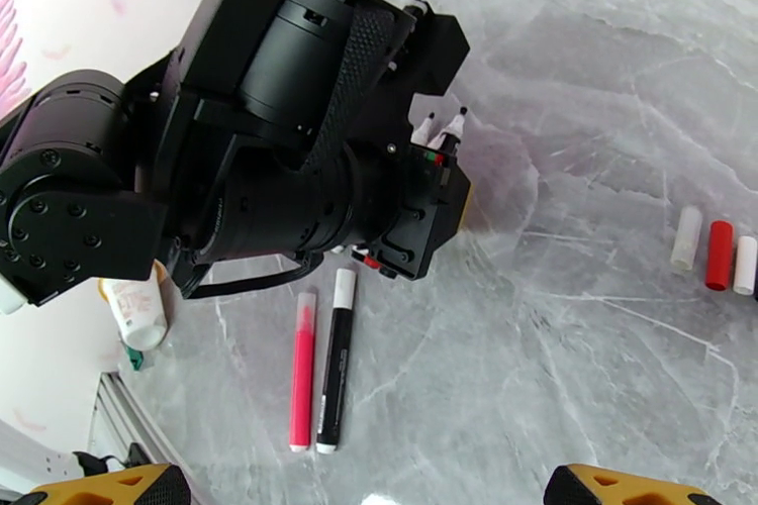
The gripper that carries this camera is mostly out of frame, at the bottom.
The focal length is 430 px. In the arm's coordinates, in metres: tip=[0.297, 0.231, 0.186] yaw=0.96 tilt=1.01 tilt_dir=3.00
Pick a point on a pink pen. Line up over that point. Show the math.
Pink pen: at (307, 302)
Going straight down, the gripper lands at: (543, 454)
Error right in the picture ≈ -0.183 m
Error up in the picture ≈ 0.133 m
Picture right, in the arm's axes = (cos(yaw), sin(yaw)) = (cos(0.96), sin(0.96)) = (0.574, 0.819)
Picture up, in the arm's axes = (-sin(yaw), cos(yaw)) = (-0.819, 0.574)
Move = error right × picture right + error up × picture up = -0.183 × (0.574, 0.819) + 0.133 × (-0.819, 0.574) = (-0.214, -0.074) m
Target = tip + move = (0.297, 0.231) + (-0.214, -0.074) = (0.083, 0.157) m
Length of the move = √((-0.214)² + (-0.074)²) = 0.226 m
Lined up before moving (within 0.02 m)? 0.226 ≥ 0.02, so no
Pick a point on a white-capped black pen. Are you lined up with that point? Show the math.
White-capped black pen: at (347, 278)
Going straight down, the gripper lands at: (543, 454)
Error right in the picture ≈ -0.137 m
Error up in the picture ≈ 0.142 m
Picture right, in the arm's axes = (cos(yaw), sin(yaw)) = (cos(0.96), sin(0.96)) = (0.574, 0.819)
Picture up, in the arm's axes = (-sin(yaw), cos(yaw)) = (-0.819, 0.574)
Move = error right × picture right + error up × picture up = -0.137 × (0.574, 0.819) + 0.142 × (-0.819, 0.574) = (-0.195, -0.031) m
Target = tip + move = (0.297, 0.231) + (-0.195, -0.031) = (0.102, 0.200) m
Length of the move = √((-0.195)² + (-0.031)²) = 0.197 m
Lined up (within 0.02 m)? 0.197 ≥ 0.02, so no
